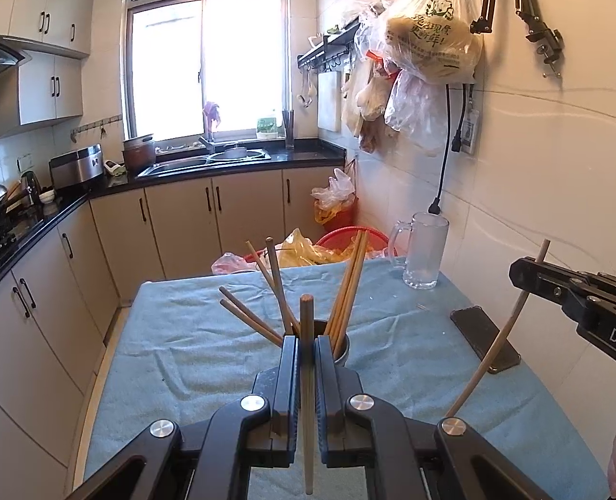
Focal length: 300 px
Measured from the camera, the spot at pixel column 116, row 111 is 152.5 cm away.
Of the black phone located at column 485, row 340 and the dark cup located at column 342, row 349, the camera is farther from the black phone.
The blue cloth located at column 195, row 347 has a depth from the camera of 44.5 cm.
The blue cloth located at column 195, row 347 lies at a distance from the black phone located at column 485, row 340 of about 50.8 cm.
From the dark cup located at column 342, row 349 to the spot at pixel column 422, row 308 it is 27.5 cm.
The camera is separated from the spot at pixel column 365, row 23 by 70.0 cm.
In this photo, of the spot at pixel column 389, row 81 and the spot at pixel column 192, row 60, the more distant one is the spot at pixel column 192, row 60.
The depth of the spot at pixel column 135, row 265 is 150.7 cm.
